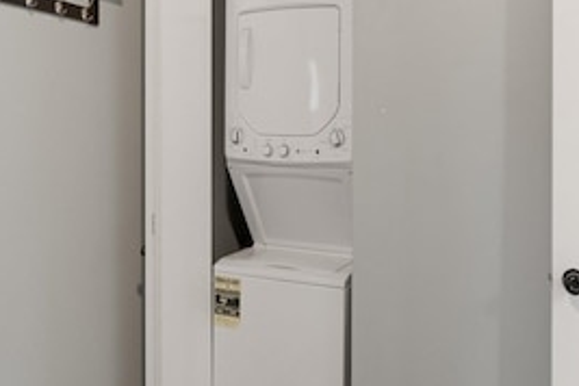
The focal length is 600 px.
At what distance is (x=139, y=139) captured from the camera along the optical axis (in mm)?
2235

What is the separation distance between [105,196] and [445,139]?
1.16 metres

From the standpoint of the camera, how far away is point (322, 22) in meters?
2.27

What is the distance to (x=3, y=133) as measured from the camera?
167 centimetres

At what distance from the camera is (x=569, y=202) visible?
1657 millimetres

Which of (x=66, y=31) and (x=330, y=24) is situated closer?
(x=66, y=31)

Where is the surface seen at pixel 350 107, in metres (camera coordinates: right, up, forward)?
(0.22, 0.33, 2.25)

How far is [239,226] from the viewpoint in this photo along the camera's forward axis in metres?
2.81

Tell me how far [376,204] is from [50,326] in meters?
1.11

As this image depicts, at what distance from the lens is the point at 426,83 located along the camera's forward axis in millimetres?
1905

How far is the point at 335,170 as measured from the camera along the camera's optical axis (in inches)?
90.6

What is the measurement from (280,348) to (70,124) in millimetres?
1105

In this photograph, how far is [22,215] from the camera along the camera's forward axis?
1.76m

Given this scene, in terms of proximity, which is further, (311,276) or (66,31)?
(311,276)

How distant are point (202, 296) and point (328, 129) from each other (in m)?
0.80

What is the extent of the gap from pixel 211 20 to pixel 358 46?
677 mm

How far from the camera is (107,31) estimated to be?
6.67 feet

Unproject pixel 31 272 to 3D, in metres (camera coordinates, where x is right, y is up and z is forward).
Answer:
(-0.78, -0.23, 1.80)

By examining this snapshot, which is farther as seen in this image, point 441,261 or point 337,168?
point 337,168

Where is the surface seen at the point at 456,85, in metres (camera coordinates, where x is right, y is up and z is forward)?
(0.52, 0.34, 1.87)

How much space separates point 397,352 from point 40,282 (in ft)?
3.81
